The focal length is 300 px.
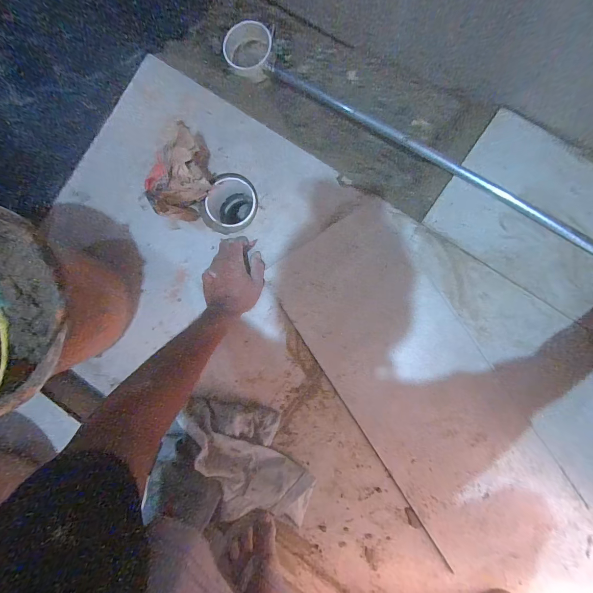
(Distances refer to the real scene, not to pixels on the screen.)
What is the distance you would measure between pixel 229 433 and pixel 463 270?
483mm

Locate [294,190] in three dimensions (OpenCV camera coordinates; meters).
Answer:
(-0.004, -0.189, 0.543)

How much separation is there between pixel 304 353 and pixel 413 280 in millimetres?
225

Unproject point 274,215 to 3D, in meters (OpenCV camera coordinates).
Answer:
(-0.040, -0.145, 0.546)

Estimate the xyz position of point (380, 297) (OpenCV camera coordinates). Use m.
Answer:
(0.142, 0.002, 0.517)

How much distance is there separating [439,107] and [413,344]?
1.440 ft

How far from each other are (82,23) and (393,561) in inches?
40.33

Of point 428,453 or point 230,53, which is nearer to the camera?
point 428,453

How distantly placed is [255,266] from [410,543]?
539mm

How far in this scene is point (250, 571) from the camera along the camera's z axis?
17.74 inches

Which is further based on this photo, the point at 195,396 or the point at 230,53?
the point at 230,53

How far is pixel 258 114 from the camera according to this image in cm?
63.0

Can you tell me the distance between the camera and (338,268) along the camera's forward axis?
52.3 centimetres

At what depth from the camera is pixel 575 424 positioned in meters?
0.482

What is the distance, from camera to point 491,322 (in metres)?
0.505

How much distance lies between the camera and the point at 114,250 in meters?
0.592

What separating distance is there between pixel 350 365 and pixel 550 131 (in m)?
0.521

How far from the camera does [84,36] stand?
499mm

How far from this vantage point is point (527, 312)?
498 millimetres

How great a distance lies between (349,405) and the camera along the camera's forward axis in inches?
20.71
